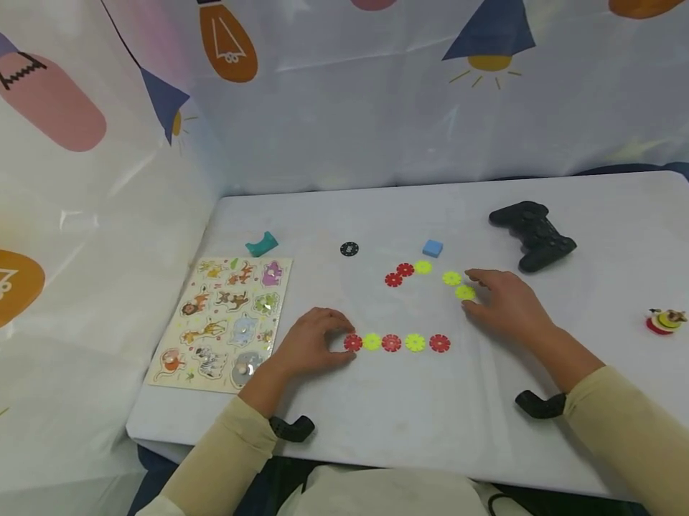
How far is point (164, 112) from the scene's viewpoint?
55.4 cm

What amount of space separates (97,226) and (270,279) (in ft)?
1.011

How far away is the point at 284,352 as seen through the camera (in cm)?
48.7

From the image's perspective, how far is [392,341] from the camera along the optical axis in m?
0.556

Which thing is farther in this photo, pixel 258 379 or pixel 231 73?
pixel 231 73

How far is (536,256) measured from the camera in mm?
584

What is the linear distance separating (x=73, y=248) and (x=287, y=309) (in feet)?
1.133

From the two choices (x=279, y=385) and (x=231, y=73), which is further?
(x=231, y=73)

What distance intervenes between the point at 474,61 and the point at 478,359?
20.66 inches

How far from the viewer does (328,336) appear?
0.571 meters

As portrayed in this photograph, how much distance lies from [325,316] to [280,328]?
10.9 cm

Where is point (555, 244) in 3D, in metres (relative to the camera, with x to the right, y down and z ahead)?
(0.354, -0.026, 0.572)

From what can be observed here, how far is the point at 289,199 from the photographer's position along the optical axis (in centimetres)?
82.0

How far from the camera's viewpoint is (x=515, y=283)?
0.499 meters

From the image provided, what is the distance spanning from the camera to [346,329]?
563mm

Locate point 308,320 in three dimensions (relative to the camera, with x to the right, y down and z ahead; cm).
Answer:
(-5.8, 11.2, 52.2)

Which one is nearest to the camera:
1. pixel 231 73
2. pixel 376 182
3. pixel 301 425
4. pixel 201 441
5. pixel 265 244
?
pixel 201 441

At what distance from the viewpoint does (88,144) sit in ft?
1.424

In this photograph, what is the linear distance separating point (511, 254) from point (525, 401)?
283 mm

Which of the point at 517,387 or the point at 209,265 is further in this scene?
the point at 209,265

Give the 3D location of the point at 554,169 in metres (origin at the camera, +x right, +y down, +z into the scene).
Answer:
(0.437, -0.207, 0.710)

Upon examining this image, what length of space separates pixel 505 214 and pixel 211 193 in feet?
2.172

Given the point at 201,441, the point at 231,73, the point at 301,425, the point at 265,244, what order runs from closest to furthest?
1. the point at 201,441
2. the point at 301,425
3. the point at 231,73
4. the point at 265,244
